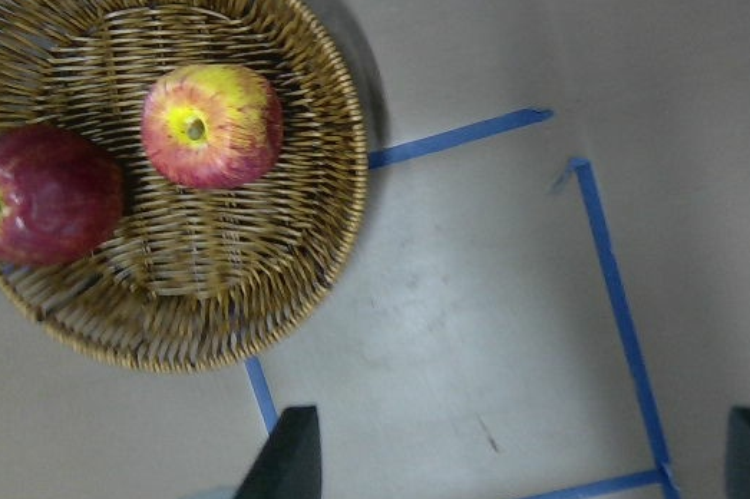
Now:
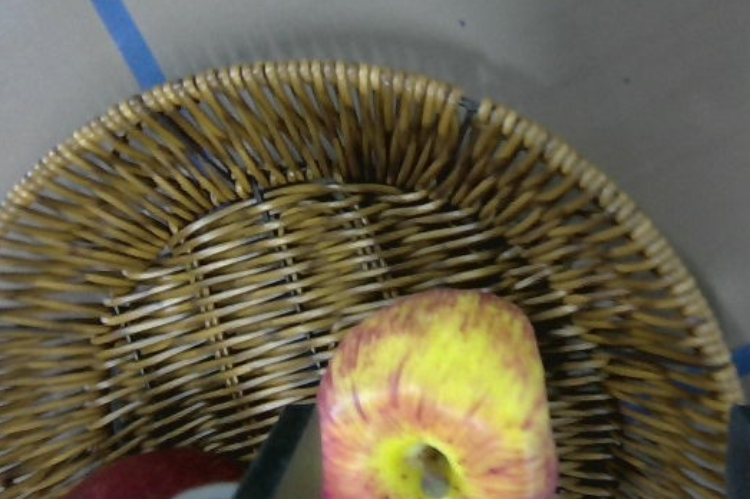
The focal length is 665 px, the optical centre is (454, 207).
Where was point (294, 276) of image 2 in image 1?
[162, 54]
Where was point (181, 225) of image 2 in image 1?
[104, 13]
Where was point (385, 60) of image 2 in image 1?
out of view
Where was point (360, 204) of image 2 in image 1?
[205, 21]
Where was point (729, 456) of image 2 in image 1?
on the gripper
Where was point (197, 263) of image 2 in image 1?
[109, 36]
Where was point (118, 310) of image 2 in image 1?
[58, 55]
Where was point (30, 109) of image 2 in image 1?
out of view
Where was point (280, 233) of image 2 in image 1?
[159, 28]
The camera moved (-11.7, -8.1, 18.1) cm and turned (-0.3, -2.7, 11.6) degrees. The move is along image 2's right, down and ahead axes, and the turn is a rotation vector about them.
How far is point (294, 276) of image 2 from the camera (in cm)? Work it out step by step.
Match in image 1: (162, 54)
Lens distortion: small
Corrected for the turn = (162, 54) rotated by (0.3, 2.7, -11.6) degrees = (174, 111)
Disparity in y = 111 − 276 = -165 px
Pixels from centre = 111 − 207 = -96 px
Depth = (focal length × move down − pixels from centre × move ahead) / disparity = (665 × (-8.1) − (-96) × 18.1) / (-165) = (-5386.5 − (-1737.6)) / (-165) = -3648.9 / (-165) = 22.1 cm
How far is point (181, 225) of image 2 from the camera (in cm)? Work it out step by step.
Match in image 1: (104, 13)
Lens distortion: small
Corrected for the turn = (104, 13) rotated by (0.3, 2.7, -11.6) degrees = (111, 84)
Disparity in y = 84 − 225 = -141 px
Pixels from centre = 84 − 207 = -123 px
Depth = (focal length × move down − pixels from centre × move ahead) / disparity = (665 × (-8.1) − (-123) × 18.1) / (-141) = (-5386.5 − (-2226.3)) / (-141) = -3160.2 / (-141) = 22.4 cm
